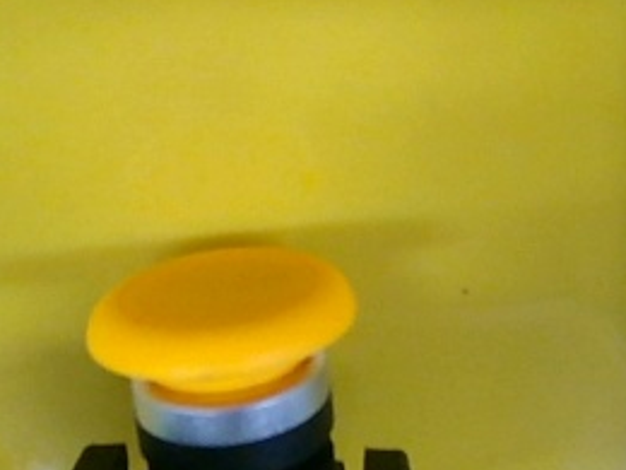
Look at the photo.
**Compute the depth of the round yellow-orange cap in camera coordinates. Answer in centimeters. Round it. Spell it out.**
thirteen centimetres

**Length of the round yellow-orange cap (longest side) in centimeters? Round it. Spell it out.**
four centimetres

